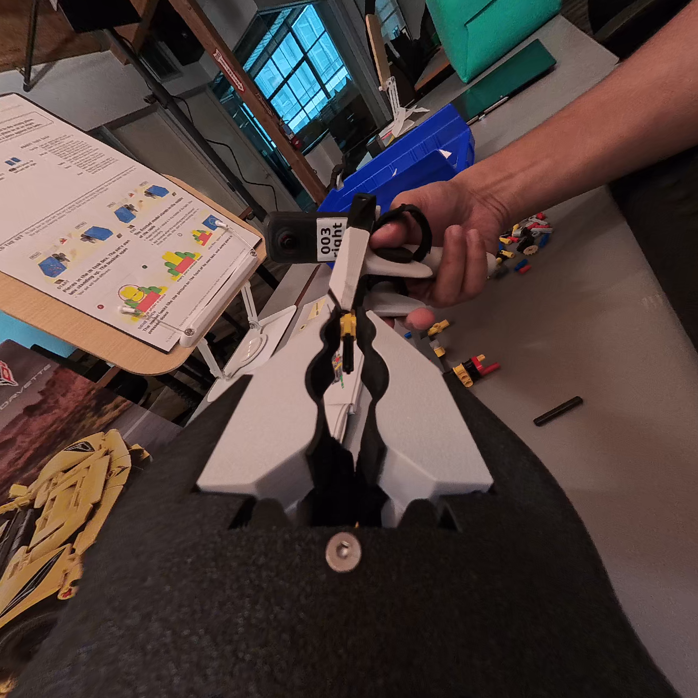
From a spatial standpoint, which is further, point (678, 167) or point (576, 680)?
point (678, 167)

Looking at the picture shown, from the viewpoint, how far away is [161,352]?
1.325 feet

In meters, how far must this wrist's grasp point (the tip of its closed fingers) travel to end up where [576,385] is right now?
0.163

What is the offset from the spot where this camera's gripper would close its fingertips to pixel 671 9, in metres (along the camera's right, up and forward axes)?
(0.666, 0.686, 0.452)

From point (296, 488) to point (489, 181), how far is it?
27.8 cm

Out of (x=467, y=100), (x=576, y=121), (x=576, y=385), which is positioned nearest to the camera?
(x=576, y=385)

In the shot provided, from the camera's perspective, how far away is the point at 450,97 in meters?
1.049

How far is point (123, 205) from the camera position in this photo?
0.463 meters

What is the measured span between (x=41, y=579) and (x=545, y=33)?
148.6cm

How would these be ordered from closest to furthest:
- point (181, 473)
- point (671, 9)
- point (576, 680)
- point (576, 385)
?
1. point (576, 680)
2. point (181, 473)
3. point (576, 385)
4. point (671, 9)

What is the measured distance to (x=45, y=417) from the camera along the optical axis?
0.307 meters

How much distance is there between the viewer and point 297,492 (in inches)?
2.76

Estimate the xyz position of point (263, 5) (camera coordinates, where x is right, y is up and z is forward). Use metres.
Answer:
(-1.200, 4.840, 4.123)

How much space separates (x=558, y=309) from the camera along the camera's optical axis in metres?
0.240

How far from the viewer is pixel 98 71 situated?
11.506 feet

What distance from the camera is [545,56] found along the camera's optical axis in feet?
2.176

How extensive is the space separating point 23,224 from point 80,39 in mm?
5295

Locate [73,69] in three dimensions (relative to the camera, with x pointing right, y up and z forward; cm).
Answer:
(-309.8, 314.7, 329.9)

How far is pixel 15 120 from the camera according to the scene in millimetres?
456

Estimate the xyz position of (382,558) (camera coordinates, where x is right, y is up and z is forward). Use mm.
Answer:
(6, -35, 49)

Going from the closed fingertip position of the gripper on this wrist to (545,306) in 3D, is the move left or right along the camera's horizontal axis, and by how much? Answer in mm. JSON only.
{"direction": "right", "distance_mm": 168}

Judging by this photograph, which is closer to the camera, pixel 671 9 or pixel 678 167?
pixel 678 167

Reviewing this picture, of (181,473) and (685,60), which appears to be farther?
(685,60)

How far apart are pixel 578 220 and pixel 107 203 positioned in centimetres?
63.2

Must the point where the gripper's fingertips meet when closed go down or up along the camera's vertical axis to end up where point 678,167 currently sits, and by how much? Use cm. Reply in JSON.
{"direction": "up", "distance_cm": 12.8}

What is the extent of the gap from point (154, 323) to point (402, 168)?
0.533 m

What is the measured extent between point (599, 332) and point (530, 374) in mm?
54
